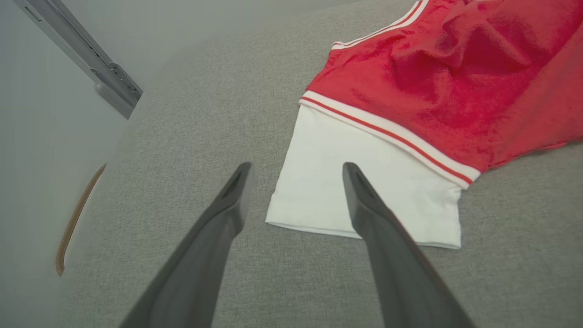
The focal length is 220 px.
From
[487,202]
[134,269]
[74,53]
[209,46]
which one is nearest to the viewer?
[487,202]

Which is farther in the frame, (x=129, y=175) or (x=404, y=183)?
(x=129, y=175)

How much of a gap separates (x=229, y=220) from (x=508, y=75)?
239 mm

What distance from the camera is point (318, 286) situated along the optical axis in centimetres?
15.4

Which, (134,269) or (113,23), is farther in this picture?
(113,23)

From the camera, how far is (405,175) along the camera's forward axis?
17.4 centimetres

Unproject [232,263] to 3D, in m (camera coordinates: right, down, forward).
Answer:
(-0.045, 0.082, 0.170)

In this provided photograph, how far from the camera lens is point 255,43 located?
0.338 metres

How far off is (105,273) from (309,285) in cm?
18.0

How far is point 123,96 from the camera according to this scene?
74.5 cm

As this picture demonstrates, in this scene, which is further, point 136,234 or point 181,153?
point 181,153

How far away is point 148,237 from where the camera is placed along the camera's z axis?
0.639ft

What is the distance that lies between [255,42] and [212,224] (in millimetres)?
338

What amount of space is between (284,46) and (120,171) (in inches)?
10.37

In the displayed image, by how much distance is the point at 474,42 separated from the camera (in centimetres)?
16.1

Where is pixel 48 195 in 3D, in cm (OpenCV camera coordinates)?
(-51.7, 8.3, 44.6)

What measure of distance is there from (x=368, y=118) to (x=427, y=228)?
0.102 meters

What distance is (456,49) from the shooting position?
0.534 ft

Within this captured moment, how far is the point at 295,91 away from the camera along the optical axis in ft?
0.819

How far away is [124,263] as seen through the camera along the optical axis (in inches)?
7.40

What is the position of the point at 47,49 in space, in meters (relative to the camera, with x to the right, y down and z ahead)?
(-0.595, -0.260, 0.501)

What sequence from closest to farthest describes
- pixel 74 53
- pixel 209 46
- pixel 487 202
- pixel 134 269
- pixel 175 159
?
pixel 487 202, pixel 134 269, pixel 175 159, pixel 209 46, pixel 74 53

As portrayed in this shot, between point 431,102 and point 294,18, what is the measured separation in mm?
289
